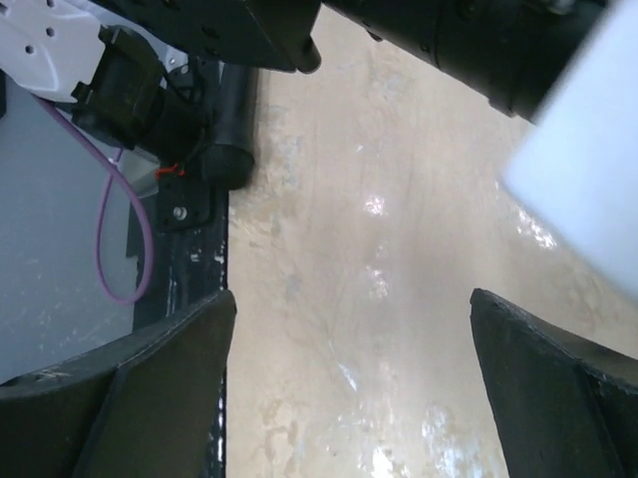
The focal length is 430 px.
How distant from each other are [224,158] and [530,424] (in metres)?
0.355

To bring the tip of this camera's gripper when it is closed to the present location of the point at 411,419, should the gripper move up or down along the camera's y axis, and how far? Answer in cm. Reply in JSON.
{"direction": "down", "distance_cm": 10.2}

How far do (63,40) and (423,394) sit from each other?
14.00 inches

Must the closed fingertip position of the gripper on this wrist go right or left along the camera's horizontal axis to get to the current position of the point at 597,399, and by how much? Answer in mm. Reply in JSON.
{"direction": "right", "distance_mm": 35}

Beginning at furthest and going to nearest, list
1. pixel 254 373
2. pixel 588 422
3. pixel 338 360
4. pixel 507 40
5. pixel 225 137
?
pixel 225 137
pixel 254 373
pixel 338 360
pixel 507 40
pixel 588 422

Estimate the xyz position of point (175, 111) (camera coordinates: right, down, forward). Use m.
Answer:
(-0.135, -0.121, 0.422)

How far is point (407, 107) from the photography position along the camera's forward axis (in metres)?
0.369

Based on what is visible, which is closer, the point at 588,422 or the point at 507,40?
the point at 588,422

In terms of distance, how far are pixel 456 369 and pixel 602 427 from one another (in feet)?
0.812

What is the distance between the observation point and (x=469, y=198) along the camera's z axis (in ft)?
1.062

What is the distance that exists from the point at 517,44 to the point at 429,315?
0.812 feet

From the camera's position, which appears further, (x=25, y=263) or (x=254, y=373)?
(x=25, y=263)

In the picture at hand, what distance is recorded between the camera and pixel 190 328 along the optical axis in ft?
0.366

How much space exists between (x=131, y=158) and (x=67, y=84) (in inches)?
7.74

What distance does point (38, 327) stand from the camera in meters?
0.518

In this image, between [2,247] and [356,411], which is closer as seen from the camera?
[356,411]

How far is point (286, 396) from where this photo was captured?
0.356 metres

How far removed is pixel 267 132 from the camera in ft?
1.434

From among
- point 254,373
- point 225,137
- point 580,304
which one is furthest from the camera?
point 225,137

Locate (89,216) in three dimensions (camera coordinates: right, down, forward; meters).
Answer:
(-0.268, -0.026, 0.526)

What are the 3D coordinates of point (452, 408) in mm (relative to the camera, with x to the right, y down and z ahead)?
(93, 119, 293)

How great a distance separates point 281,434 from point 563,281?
0.804ft

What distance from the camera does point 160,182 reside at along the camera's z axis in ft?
1.541

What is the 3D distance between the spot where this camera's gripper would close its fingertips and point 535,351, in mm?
69

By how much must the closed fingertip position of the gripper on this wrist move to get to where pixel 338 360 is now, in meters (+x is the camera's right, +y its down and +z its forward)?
(0.006, 0.069, 0.195)

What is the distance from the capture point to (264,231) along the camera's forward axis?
40.8 cm

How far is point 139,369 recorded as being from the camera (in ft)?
0.283
